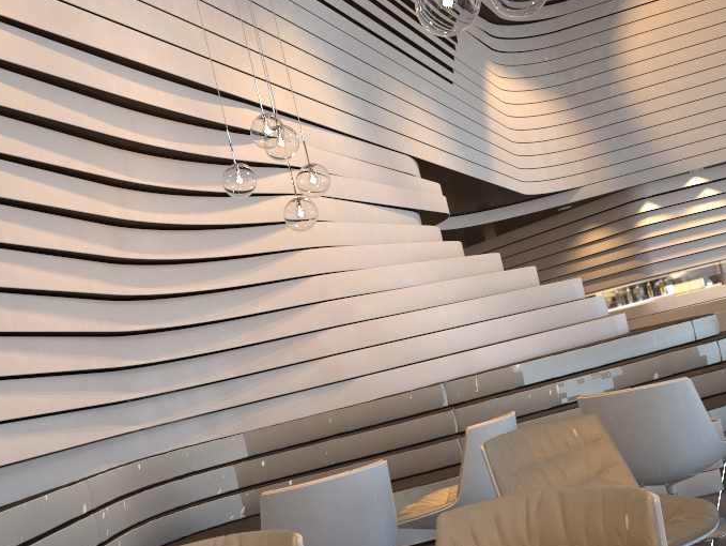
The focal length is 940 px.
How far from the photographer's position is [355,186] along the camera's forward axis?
282 inches

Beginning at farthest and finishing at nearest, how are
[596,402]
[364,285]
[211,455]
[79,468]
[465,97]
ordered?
[465,97] → [364,285] → [211,455] → [79,468] → [596,402]

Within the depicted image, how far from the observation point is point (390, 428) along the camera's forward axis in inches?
242

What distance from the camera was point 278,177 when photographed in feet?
20.3

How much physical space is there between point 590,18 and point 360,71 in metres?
6.77

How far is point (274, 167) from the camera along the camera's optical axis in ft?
20.5

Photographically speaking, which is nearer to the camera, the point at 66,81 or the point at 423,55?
the point at 66,81

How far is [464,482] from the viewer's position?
4.30 metres

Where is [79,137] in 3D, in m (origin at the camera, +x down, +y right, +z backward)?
(-0.65, -1.37, -4.60)

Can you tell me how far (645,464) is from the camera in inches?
171

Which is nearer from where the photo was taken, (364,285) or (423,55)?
(364,285)

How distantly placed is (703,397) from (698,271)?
8426mm

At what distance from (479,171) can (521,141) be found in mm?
2564

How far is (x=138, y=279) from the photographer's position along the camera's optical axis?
517 cm

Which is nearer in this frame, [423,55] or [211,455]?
[211,455]

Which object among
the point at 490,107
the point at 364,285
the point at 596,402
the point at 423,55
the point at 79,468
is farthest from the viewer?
the point at 490,107

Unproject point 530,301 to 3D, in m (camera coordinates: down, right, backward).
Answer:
(0.23, 1.29, -7.41)

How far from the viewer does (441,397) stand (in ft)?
21.1

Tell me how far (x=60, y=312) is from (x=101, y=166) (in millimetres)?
766

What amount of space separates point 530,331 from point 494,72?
6.61 meters

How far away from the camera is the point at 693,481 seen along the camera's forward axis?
17.3ft

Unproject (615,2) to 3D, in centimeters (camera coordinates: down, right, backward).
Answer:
(-362, 341, -1370)

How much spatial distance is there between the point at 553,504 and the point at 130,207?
11.2 feet
